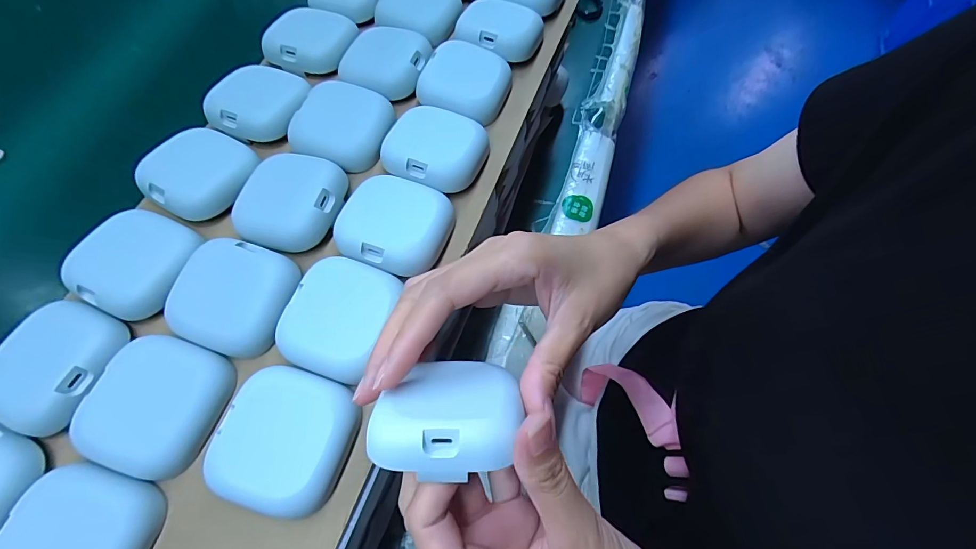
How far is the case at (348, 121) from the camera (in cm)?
29.7
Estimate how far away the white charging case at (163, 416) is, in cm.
22.1
